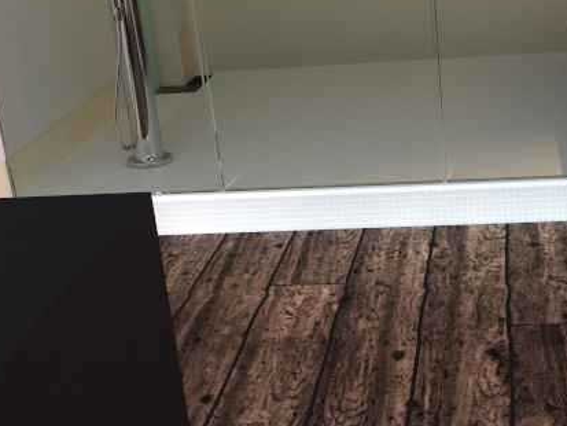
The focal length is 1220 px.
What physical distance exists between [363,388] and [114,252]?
1396 millimetres

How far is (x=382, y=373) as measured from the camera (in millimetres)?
2719

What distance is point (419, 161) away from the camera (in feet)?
11.8

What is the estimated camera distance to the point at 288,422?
2.54 meters

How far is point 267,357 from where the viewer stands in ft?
9.37

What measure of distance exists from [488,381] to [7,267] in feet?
5.14

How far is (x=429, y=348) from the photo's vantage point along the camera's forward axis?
282 cm

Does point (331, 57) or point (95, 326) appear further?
point (331, 57)

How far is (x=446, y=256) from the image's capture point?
338 centimetres

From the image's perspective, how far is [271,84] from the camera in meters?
3.58

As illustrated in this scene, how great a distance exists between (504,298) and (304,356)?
0.56 m

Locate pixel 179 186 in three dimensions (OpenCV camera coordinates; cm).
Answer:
(-32, -8, 375)

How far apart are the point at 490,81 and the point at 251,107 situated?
703 mm

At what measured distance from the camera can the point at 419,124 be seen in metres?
3.55

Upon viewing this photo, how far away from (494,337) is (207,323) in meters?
0.73

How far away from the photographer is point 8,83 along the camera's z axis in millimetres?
3708

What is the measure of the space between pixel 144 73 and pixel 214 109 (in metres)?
0.23

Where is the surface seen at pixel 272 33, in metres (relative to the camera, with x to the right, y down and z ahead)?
(-0.03, -0.52, 3.52)

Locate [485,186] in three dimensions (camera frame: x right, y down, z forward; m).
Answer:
(0.59, -0.08, 3.57)
